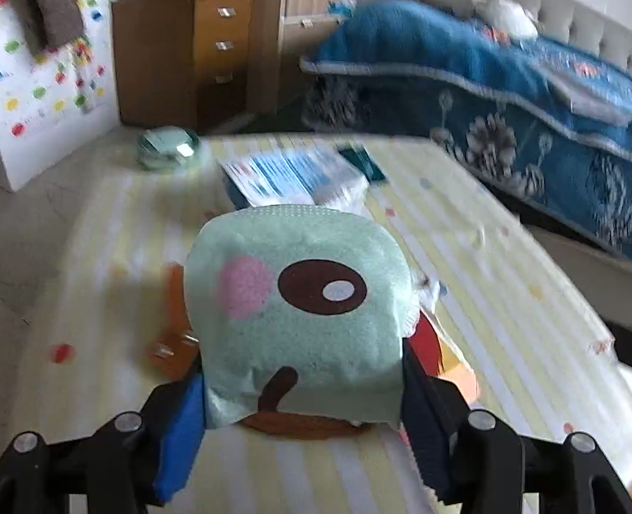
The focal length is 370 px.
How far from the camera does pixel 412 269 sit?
0.884ft

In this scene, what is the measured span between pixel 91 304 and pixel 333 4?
242.6 centimetres

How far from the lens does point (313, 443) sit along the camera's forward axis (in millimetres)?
162

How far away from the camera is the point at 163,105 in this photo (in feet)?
4.178

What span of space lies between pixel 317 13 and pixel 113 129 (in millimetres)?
1156

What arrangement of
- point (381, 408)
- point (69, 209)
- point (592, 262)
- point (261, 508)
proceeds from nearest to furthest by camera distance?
point (381, 408)
point (261, 508)
point (592, 262)
point (69, 209)

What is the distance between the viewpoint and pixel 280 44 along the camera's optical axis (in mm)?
1366

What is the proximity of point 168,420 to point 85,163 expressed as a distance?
55.41 inches

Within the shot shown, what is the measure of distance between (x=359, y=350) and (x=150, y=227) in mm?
238

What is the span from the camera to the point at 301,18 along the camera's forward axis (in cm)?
144.5

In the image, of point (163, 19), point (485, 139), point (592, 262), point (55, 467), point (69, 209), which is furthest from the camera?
point (163, 19)

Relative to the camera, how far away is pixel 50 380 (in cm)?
15.9

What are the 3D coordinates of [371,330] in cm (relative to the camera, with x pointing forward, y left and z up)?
(8.8, -1.4, -1.8)

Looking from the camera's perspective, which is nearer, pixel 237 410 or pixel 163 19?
pixel 237 410

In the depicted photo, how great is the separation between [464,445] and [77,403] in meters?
0.186

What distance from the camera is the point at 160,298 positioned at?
217 millimetres

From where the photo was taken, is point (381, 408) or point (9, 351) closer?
point (381, 408)

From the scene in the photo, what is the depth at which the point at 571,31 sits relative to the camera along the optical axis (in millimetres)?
1564

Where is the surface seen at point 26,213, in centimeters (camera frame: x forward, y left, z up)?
(90.2, 92.9, 14.6)

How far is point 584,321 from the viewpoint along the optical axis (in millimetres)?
247

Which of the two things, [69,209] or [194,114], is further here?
[194,114]

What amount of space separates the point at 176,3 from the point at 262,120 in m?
0.653

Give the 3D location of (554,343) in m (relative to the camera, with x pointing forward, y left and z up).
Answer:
(0.226, -0.179, -0.064)
